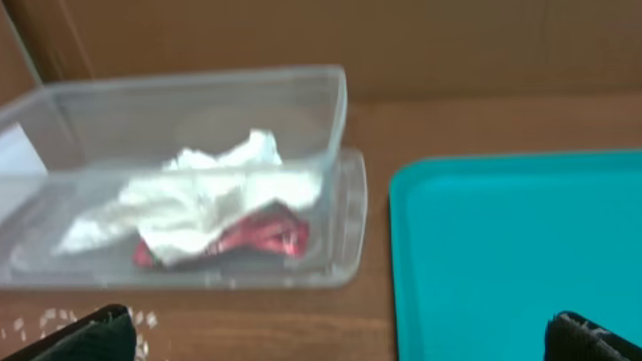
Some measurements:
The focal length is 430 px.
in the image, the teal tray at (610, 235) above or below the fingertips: Above
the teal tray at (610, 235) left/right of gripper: Right
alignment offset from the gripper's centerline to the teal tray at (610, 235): 21.0 centimetres to the right; 11.7 centimetres down
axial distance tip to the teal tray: 21.0 centimetres
